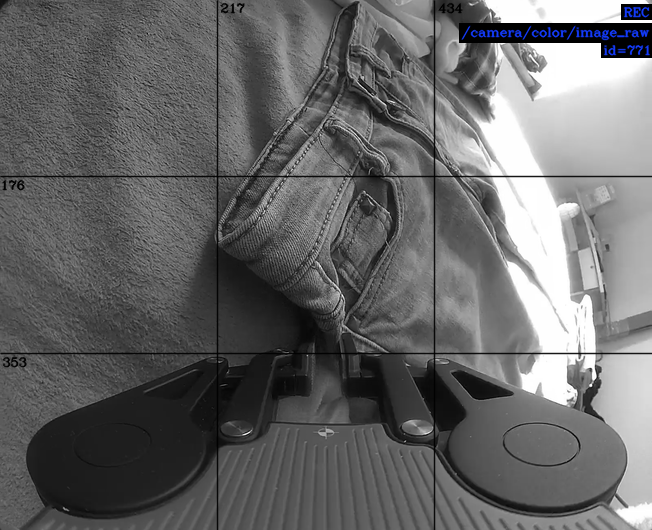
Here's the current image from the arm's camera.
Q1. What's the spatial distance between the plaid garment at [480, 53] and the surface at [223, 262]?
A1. Roughly 0.560 metres in a straight line.

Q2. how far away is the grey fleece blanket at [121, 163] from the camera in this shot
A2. Close to 0.109 metres.

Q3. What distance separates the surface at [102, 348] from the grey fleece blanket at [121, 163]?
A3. It comes to 0.080 metres.

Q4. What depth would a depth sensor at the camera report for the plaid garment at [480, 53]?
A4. Around 0.393 metres.

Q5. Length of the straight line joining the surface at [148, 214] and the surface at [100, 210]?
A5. Roughly 0.022 metres.

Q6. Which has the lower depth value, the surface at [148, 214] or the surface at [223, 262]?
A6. It looks like the surface at [148, 214] is nearer.

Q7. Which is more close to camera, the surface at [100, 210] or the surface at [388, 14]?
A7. That's the surface at [100, 210].

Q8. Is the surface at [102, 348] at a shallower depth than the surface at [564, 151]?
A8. yep

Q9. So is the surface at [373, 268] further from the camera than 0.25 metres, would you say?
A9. nope

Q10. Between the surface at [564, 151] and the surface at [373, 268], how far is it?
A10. It's about 2.113 metres.

